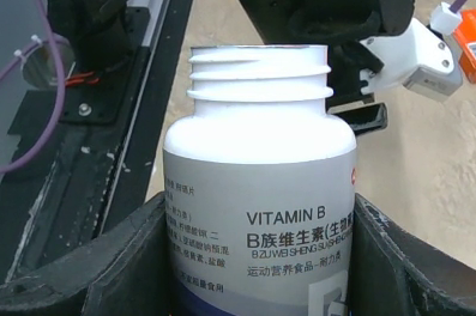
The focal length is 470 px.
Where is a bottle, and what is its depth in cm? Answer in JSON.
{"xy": [260, 165], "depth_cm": 10.1}
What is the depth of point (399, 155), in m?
0.486
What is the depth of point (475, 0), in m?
0.632
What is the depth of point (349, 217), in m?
0.118
